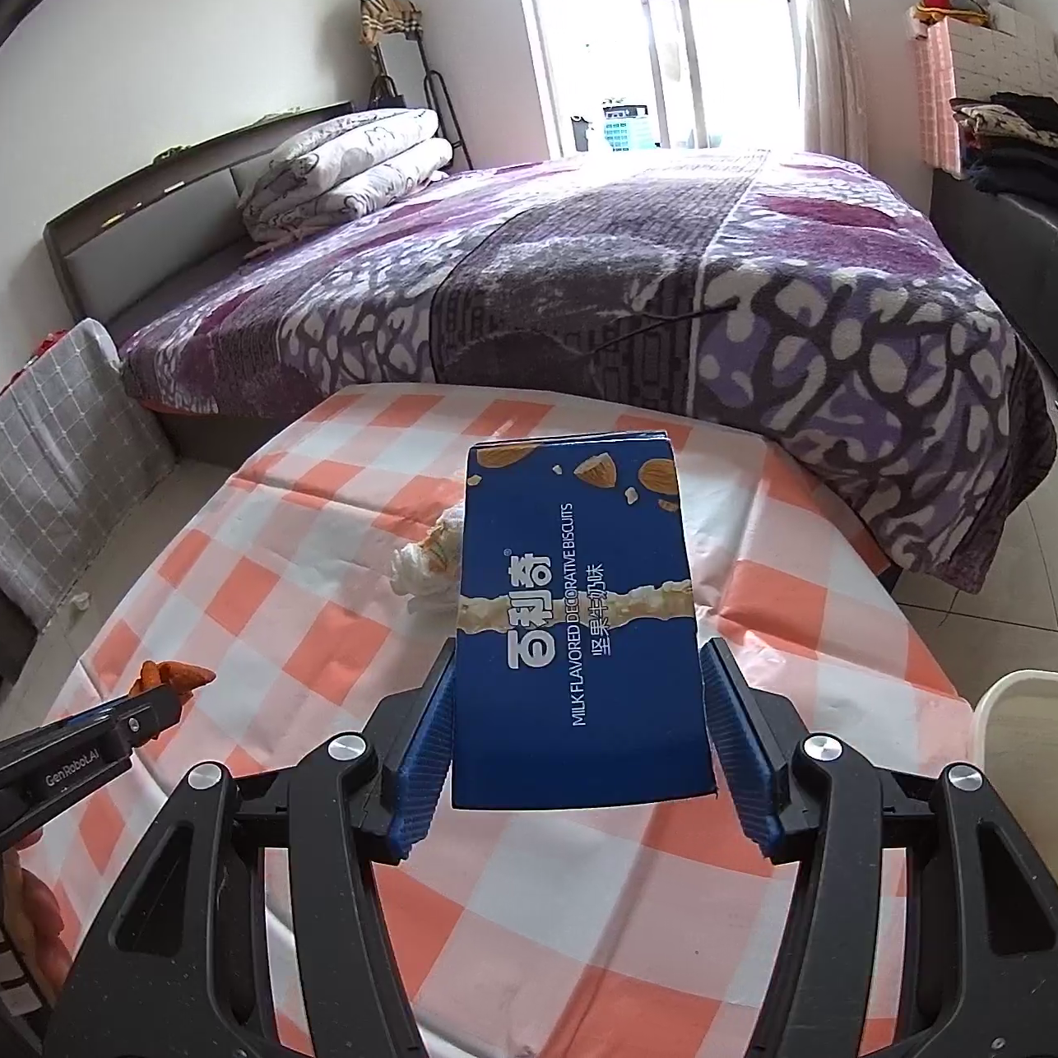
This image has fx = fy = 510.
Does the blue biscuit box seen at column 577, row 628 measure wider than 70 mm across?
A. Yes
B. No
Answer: B. No
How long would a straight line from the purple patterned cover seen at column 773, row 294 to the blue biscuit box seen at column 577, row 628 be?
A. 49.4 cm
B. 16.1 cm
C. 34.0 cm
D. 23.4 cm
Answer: C. 34.0 cm
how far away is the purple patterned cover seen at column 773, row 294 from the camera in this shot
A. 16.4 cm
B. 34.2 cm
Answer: B. 34.2 cm
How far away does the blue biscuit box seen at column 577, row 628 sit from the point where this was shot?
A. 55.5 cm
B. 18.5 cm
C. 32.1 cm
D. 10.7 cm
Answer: D. 10.7 cm
